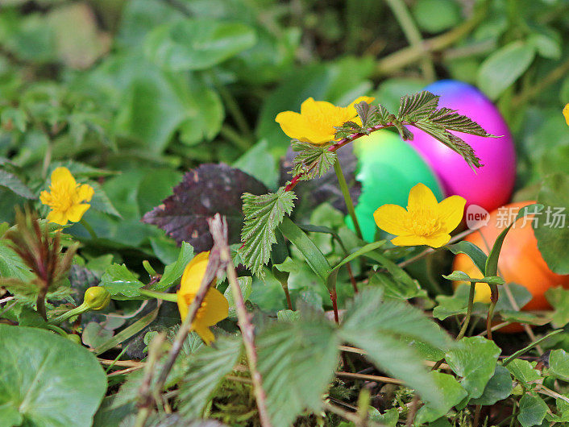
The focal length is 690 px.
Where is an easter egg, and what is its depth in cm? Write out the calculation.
Location: (488, 149)
Opposite edges: (447, 80), (492, 209)
Size in pixels = √((492 - 447)² + (209 - 80)²) = 137 px
True size ≈ 6.4 cm
Distance = focal length × true size / size in pixels = 690 × 6.4 / 137 = 32.2 cm
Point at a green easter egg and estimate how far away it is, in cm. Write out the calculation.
Location: (387, 176)
Opposite edges: (363, 235), (402, 140)
Size in pixels = √((402 - 363)² + (235 - 140)²) = 103 px
True size ≈ 4.6 cm
Distance = focal length × true size / size in pixels = 690 × 4.6 / 103 = 30.8 cm
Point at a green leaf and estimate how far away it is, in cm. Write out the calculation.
Location: (197, 43)
Opposite edges: (145, 49), (255, 36)
Size in pixels = √((255 - 145)² + (49 - 36)²) = 111 px
True size ≈ 5.8 cm
Distance = focal length × true size / size in pixels = 690 × 5.8 / 111 = 36.1 cm
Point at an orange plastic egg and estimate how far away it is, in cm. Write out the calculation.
Location: (515, 259)
Opposite edges: (481, 227), (550, 306)
Size in pixels = √((550 - 481)² + (306 - 227)²) = 105 px
True size ≈ 4.3 cm
Distance = focal length × true size / size in pixels = 690 × 4.3 / 105 = 28.3 cm
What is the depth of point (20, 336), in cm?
22.4
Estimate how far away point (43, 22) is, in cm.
47.6
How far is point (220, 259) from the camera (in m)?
0.212
